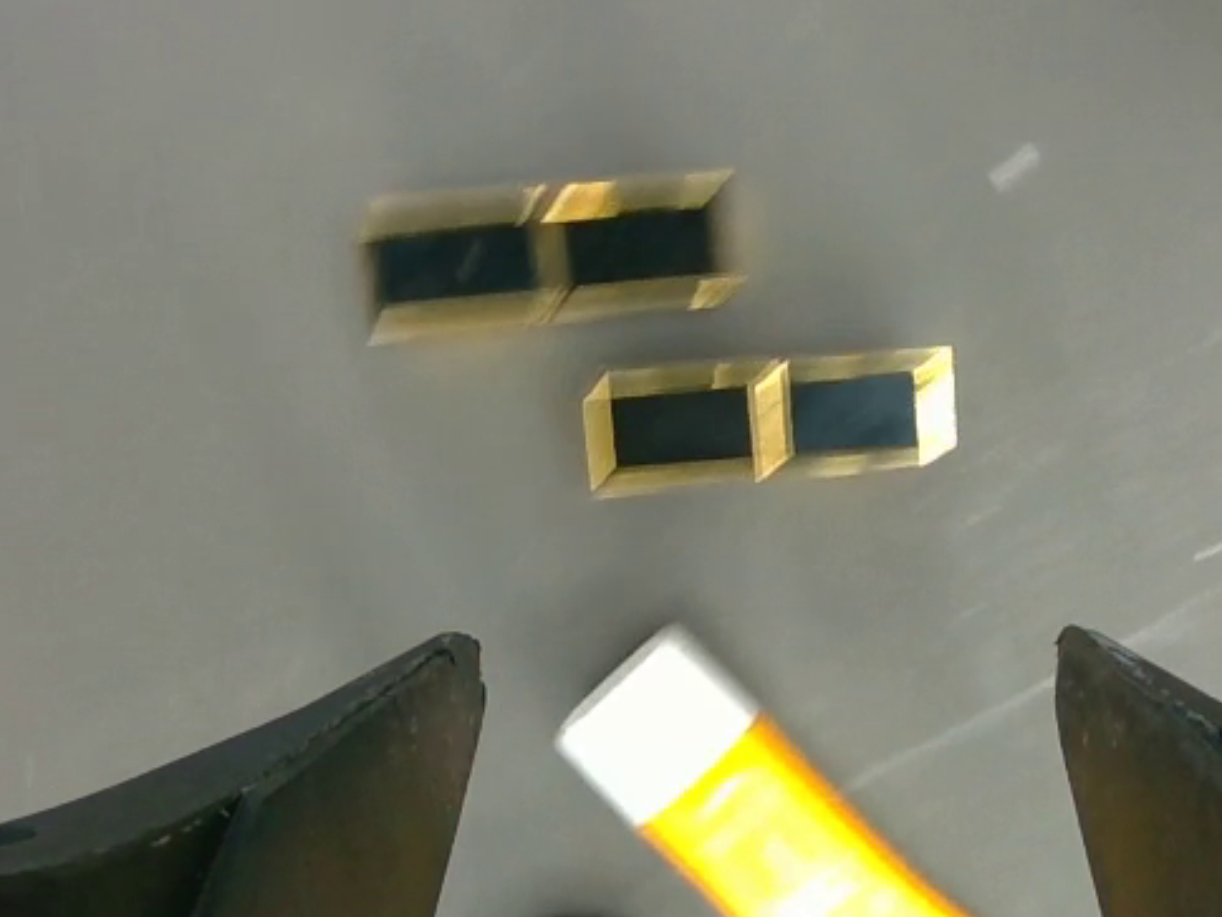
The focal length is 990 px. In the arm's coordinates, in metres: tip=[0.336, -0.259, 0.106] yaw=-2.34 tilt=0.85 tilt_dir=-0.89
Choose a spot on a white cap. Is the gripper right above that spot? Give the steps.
White cap: at (670, 713)
Where the gripper would land: (717, 599)
Offset right in the picture ≈ -0.012 m
Offset up in the picture ≈ -0.022 m
Picture right, in the arm's axes = (cos(yaw), sin(yaw)) = (cos(-2.34), sin(-2.34)) = (-0.696, -0.718)
Picture up, in the arm's axes = (-sin(yaw), cos(yaw)) = (0.718, -0.696)
Move = offset right * picture right + offset up * picture up = -0.012 * (-0.696, -0.718) + (-0.022) * (0.718, -0.696) = (-0.007, 0.024) m
Goal = tip + move = (0.336, -0.259) + (-0.007, 0.024) = (0.329, -0.235) m
Length of the move = sqrt((-0.007)^2 + 0.024^2) = 0.025 m
Lined up (within 0.02 m)? 0.025 >= 0.02, so no
